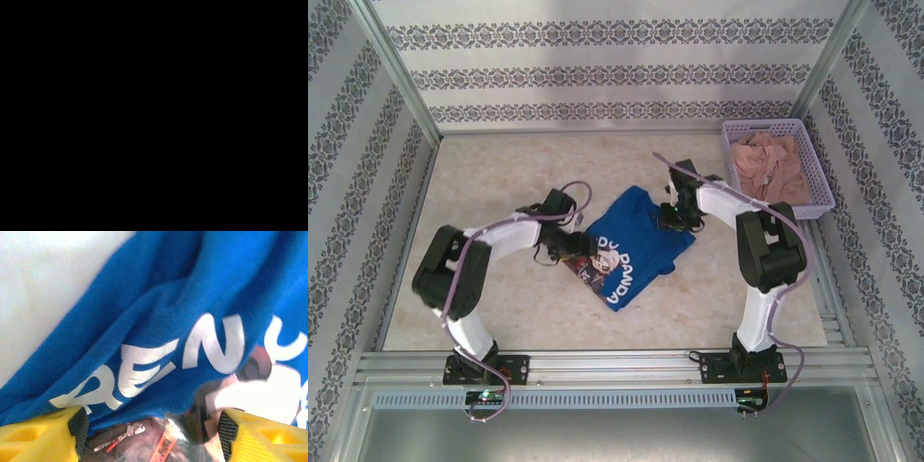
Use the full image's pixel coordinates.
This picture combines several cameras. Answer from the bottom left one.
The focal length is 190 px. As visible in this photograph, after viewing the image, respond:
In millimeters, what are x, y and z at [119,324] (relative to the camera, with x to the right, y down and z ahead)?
(-12, -9, 75)

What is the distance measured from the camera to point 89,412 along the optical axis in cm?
8.9

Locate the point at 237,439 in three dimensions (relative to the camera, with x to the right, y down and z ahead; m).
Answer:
(0.035, 0.037, 0.075)

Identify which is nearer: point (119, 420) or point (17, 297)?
point (17, 297)

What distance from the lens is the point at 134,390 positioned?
0.084 meters

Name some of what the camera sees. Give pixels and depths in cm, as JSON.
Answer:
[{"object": "printed blue cloth", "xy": [159, 327], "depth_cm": 7.4}]

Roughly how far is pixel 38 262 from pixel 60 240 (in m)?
0.012

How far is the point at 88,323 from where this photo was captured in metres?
0.080

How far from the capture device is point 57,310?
0.079 metres

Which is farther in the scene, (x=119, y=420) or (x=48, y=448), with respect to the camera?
(x=119, y=420)

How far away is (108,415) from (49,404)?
0.028 m

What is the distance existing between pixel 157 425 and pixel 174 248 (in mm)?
81

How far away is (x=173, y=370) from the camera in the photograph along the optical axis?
3.55 inches

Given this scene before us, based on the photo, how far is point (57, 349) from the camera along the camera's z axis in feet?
0.263

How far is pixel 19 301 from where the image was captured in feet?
0.239

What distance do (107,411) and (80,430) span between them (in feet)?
0.047

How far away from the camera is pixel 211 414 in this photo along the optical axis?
9.4 centimetres
